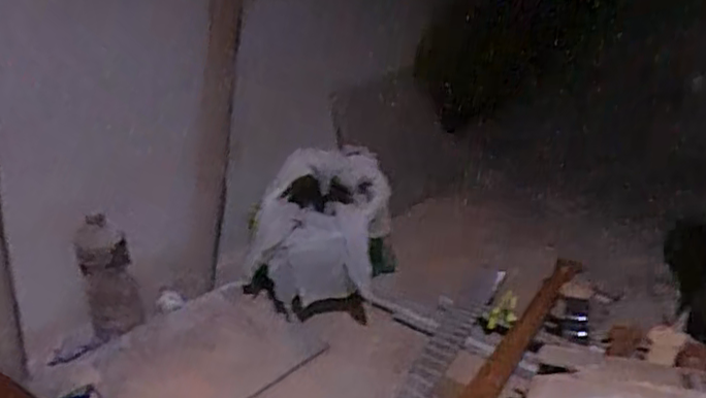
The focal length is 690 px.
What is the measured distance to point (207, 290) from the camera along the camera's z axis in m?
1.511

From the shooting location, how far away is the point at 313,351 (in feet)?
4.601

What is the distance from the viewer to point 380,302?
1509mm

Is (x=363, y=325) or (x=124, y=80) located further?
(x=363, y=325)

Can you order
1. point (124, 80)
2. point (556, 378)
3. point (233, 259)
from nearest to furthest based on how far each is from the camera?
1. point (556, 378)
2. point (124, 80)
3. point (233, 259)

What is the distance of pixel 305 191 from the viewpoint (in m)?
1.452

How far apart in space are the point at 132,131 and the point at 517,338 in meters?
0.872

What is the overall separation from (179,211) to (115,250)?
0.533ft

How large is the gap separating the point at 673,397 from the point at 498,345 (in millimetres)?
594

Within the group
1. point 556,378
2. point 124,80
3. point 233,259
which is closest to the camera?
point 556,378

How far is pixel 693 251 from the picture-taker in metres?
1.398

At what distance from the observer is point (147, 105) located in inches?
53.94

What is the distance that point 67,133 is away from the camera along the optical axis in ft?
4.760

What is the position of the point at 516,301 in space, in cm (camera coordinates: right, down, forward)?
(32.2, 20.3, 136.5)

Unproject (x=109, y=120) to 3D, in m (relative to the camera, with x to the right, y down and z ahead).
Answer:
(-0.491, -0.160, 1.393)

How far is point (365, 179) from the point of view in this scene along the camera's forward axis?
56.78 inches

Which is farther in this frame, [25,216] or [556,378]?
[25,216]

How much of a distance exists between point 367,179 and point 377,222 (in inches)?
3.76

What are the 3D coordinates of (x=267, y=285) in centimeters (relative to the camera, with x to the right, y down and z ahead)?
(-17.5, 17.7, 141.6)

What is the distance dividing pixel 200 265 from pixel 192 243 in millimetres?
51

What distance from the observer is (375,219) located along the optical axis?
55.62 inches

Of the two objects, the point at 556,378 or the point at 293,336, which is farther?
the point at 293,336

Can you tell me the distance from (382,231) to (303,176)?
0.199 meters
